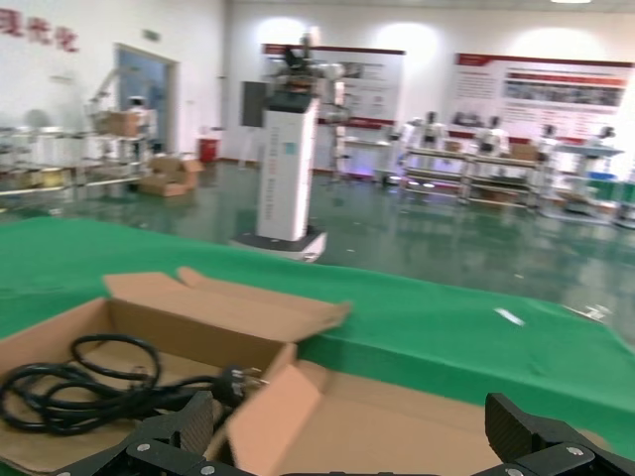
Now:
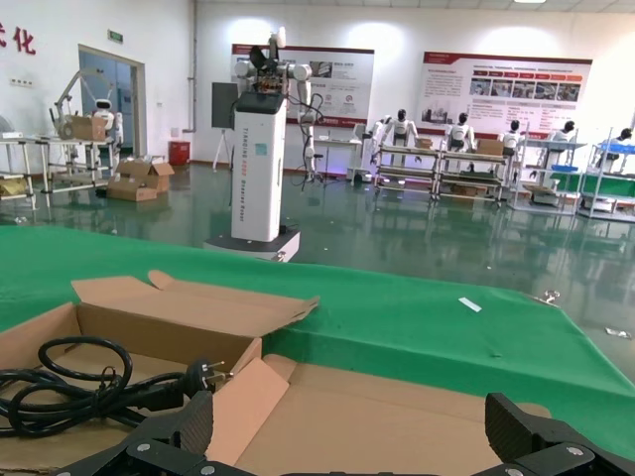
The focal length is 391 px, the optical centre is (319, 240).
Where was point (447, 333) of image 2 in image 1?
[486, 347]
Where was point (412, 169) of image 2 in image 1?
[440, 172]
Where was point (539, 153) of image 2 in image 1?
[574, 159]
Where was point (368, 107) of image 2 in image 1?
[397, 109]
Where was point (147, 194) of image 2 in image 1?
[176, 190]
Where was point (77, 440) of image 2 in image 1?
[106, 441]
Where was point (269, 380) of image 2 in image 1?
[301, 389]
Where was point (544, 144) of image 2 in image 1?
[579, 150]
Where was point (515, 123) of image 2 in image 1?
[549, 128]
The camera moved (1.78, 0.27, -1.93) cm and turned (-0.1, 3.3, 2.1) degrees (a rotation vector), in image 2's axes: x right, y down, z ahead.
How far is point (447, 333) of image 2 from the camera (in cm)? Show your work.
Match in image 1: (486, 347)
Lens distortion: small
Corrected for the turn = (486, 347) rotated by (0.1, -3.3, -2.1) degrees = (464, 338)
Shift in x = 464 - 447 = 17 px
Pixels from centre = 464 - 319 = 145 px
Depth = (focal length * move right - pixels from centre * move ahead) / shift = (391 * 1.78 - 145 * (-1.93)) / 17 = (695.98 - (-279.85)) / 17 = 975.83 / 17 = 57.4 cm
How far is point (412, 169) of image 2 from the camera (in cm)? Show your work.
Match in image 1: (440, 172)
Lens distortion: small
Corrected for the turn = (440, 172) rotated by (0.1, -3.3, -2.1) degrees = (413, 168)
Shift in x = 413 - 412 = 1 px, too small to triangulate
Estimated depth ~ 590.6 cm
